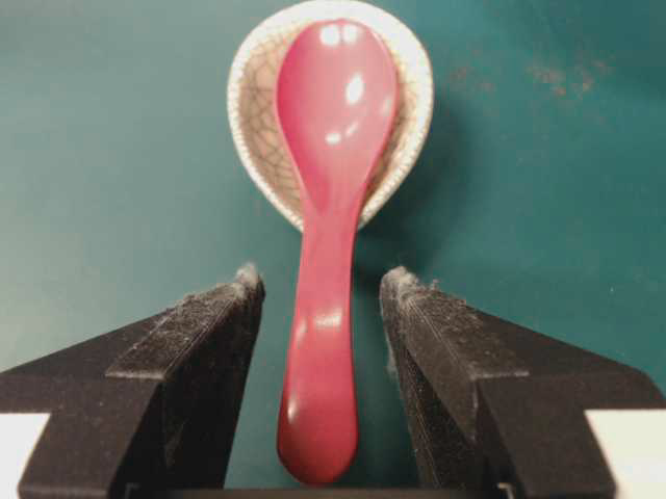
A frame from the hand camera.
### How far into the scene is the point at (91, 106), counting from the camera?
Approximately 246 mm.

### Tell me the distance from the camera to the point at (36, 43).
Approximately 264 mm.

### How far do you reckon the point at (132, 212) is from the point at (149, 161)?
Approximately 21 mm.

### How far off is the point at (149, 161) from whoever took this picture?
Approximately 232 mm.

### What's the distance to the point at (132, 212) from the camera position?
Approximately 221 mm.

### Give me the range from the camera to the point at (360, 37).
Approximately 221 mm.

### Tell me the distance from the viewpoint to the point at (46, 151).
Approximately 236 mm.

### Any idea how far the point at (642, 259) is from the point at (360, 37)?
Approximately 113 mm.

